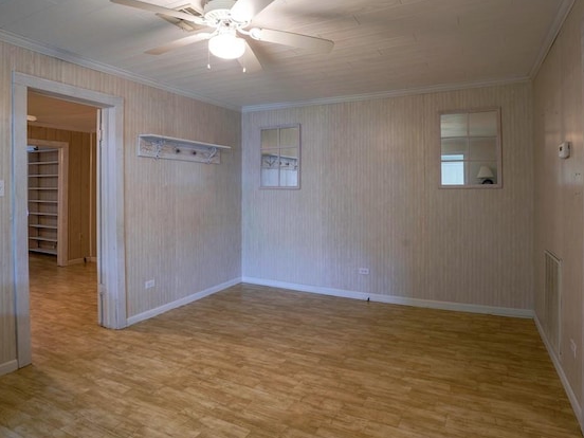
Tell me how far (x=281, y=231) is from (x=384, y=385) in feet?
9.50

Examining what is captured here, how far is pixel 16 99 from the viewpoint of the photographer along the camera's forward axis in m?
2.77

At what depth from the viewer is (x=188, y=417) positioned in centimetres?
218

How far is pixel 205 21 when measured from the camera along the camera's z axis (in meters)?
2.19

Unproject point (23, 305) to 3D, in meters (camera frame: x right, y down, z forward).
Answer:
(-2.09, 0.67, 2.87)

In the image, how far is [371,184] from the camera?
14.7ft

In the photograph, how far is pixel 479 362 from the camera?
9.22 ft

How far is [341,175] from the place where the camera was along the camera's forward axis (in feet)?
15.3

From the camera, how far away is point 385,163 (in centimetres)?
438

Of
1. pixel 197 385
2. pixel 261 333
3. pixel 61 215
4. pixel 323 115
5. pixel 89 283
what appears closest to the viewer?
pixel 197 385

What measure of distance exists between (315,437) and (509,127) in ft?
11.8

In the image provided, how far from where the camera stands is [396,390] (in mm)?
2422

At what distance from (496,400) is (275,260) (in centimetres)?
334

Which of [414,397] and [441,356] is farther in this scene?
[441,356]

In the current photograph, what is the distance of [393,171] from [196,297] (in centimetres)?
291

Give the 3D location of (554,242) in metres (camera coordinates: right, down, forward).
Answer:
(2.00, 0.18, 2.68)

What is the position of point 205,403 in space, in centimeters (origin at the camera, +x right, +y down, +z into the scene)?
(-55, 117, 232)

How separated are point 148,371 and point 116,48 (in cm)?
260

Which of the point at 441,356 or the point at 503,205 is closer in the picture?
the point at 441,356

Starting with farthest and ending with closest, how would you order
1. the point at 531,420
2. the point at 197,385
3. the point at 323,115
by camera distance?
the point at 323,115 > the point at 197,385 > the point at 531,420

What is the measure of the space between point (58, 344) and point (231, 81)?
304 centimetres

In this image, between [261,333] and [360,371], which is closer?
[360,371]

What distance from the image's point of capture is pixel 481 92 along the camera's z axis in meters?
3.89
